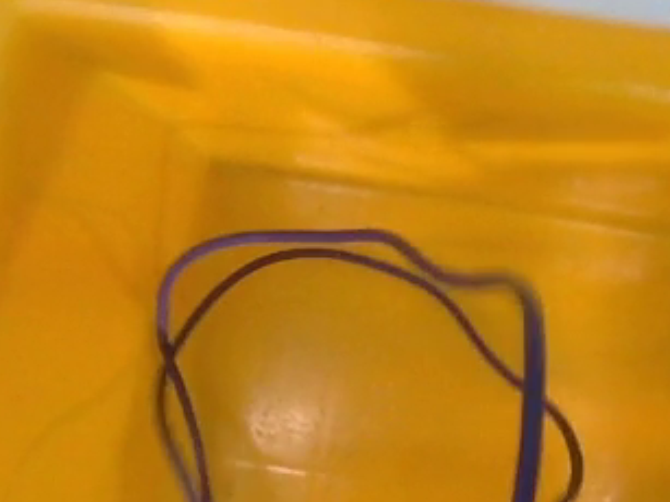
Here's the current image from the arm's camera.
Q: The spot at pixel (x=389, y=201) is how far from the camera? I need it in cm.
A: 16.3 centimeters
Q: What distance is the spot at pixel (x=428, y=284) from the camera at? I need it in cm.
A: 16.1 centimeters
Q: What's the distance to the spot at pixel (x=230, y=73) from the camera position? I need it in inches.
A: 4.2 inches
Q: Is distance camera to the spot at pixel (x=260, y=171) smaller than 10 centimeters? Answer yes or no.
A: No
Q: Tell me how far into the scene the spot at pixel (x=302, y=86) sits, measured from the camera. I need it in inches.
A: 4.2 inches
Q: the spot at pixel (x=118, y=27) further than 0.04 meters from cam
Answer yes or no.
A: Yes
